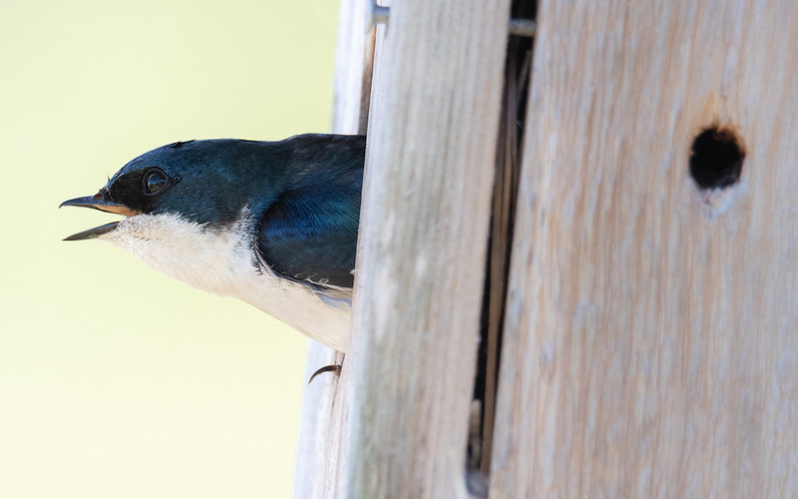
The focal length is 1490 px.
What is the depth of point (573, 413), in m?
0.187
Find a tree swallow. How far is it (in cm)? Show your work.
Location: (246, 224)
Endpoints: (64, 203), (354, 248)
Size in the image = √((354 − 64)² + (248 − 203)²) = 293 px
Actual size ≈ 5.3 cm
Depth = focal length × actual size ÷ size in the image = 1490 × 5.3 ÷ 293 = 27.0 cm
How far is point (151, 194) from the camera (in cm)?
27.8
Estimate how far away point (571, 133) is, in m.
0.187
